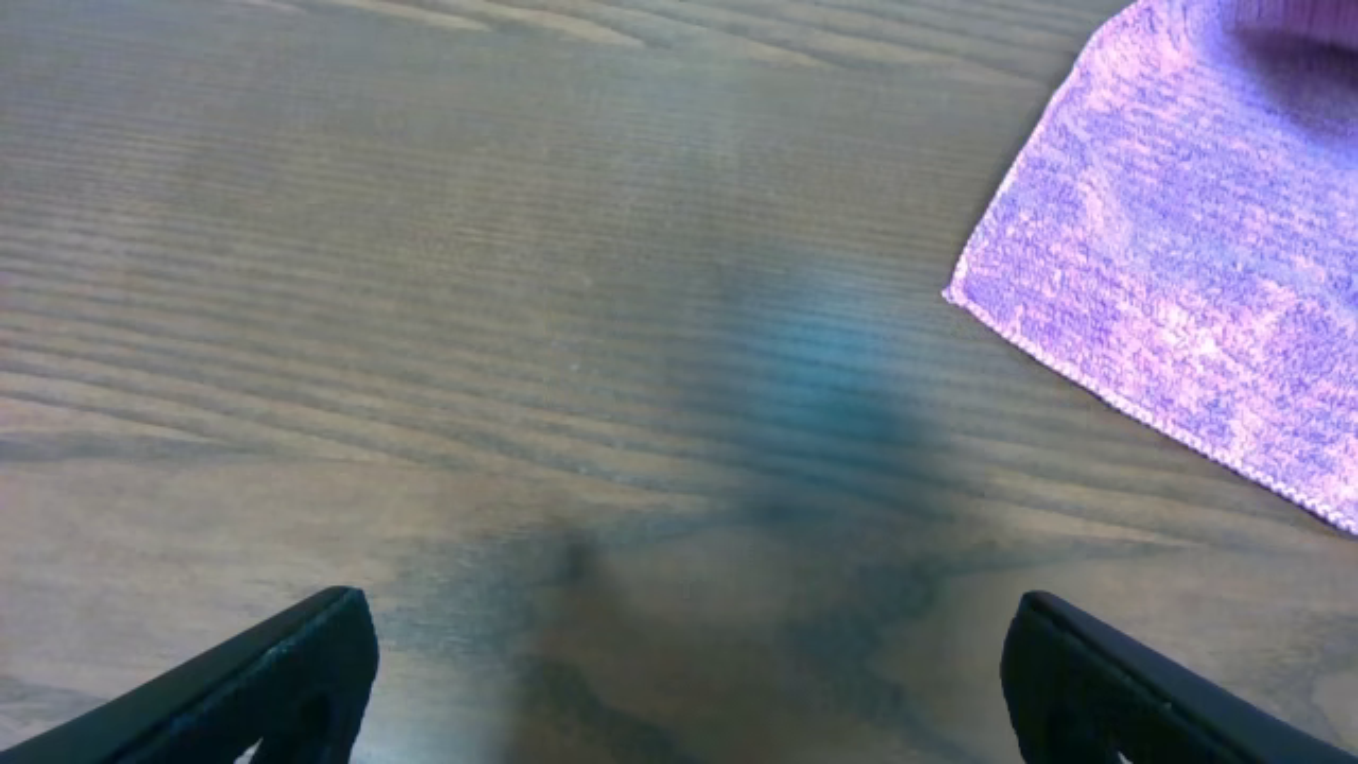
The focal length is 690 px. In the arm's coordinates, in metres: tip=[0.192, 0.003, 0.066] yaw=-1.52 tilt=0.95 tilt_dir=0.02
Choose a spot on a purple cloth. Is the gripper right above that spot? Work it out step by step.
Purple cloth: pixel (1157, 266)
Where the gripper would land: (661, 681)
Gap right in the image ≈ 0.161 m
Gap up in the image ≈ 0.128 m
Image right, in the arm's axes = (cos(yaw), sin(yaw)) = (cos(-1.52), sin(-1.52)) = (0.051, -0.999)
Image up, in the arm's axes = (-sin(yaw), cos(yaw)) = (0.999, 0.051)
Move = gap right × image right + gap up × image up = 0.161 × (0.051, -0.999) + 0.128 × (0.999, 0.051) = (0.136, -0.154) m
Goal = tip + move = (0.192, 0.003) + (0.136, -0.154) = (0.328, -0.151) m
Length of the move = √(0.136² + (-0.154)²) = 0.205 m
Lined up (within 0.02 m)? 0.205 ≥ 0.02, so no
